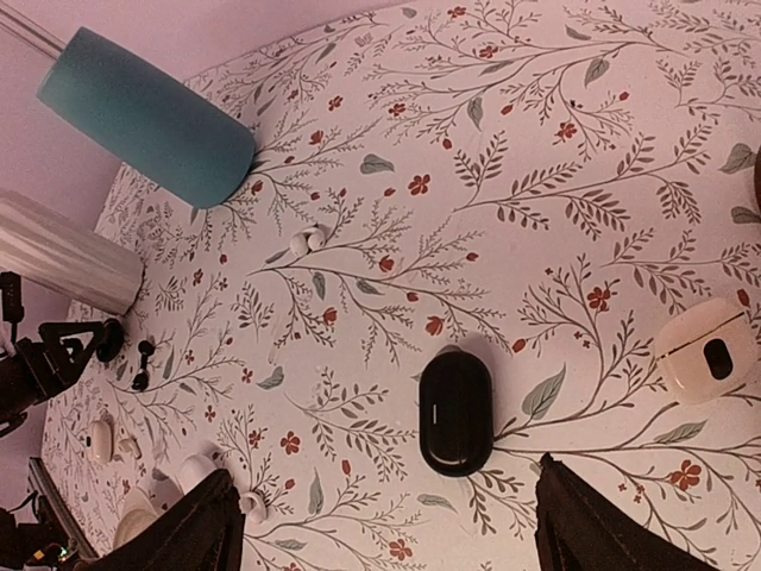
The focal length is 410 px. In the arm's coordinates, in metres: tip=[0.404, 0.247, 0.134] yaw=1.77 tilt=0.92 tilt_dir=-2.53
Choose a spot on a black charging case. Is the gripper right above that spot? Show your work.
Black charging case: at (456, 381)
Spot straight below the gripper: (498, 456)
Gap right in the image: about -0.015 m
Gap up in the image: about 0.041 m
Image right, in the arm's axes = (cos(yaw), sin(yaw)) = (cos(1.77), sin(1.77)) = (-0.198, 0.980)
Image up, in the arm's axes = (-sin(yaw), cos(yaw)) = (-0.980, -0.198)
Move = gap right * image right + gap up * image up = -0.015 * (-0.198, 0.980) + 0.041 * (-0.980, -0.198) = (-0.037, -0.023) m
Target = tip + move = (0.404, 0.247) + (-0.037, -0.023) = (0.367, 0.224) m
Distance to move = sqrt((-0.037)^2 + (-0.023)^2) = 0.044 m
Lined up (within 0.02 m)? 0.044 >= 0.02, so no
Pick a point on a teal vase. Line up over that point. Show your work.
Teal vase: at (117, 98)
Spot straight below the gripper: (498, 456)
Gap right in the image: about -0.219 m
Gap up in the image: about 0.250 m
Image right, in the arm's axes = (cos(yaw), sin(yaw)) = (cos(1.77), sin(1.77)) = (-0.198, 0.980)
Image up, in the arm's axes = (-sin(yaw), cos(yaw)) = (-0.980, -0.198)
Move = gap right * image right + gap up * image up = -0.219 * (-0.198, 0.980) + 0.250 * (-0.980, -0.198) = (-0.202, -0.264) m
Target = tip + move = (0.404, 0.247) + (-0.202, -0.264) = (0.202, -0.017) m
Distance to move = sqrt((-0.202)^2 + (-0.264)^2) = 0.332 m
Lined up before the move (within 0.02 m)? 0.332 >= 0.02, so no
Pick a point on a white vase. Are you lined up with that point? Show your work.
White vase: at (45, 249)
Spot straight below the gripper: (498, 456)
Gap right in the image: about -0.388 m
Gap up in the image: about 0.172 m
Image right, in the arm's axes = (cos(yaw), sin(yaw)) = (cos(1.77), sin(1.77)) = (-0.198, 0.980)
Image up, in the arm's axes = (-sin(yaw), cos(yaw)) = (-0.980, -0.198)
Move = gap right * image right + gap up * image up = -0.388 * (-0.198, 0.980) + 0.172 * (-0.980, -0.198) = (-0.092, -0.414) m
Target = tip + move = (0.404, 0.247) + (-0.092, -0.414) = (0.312, -0.167) m
Distance to move = sqrt((-0.092)^2 + (-0.414)^2) = 0.424 m
Lined up (within 0.02 m)? 0.424 >= 0.02, so no
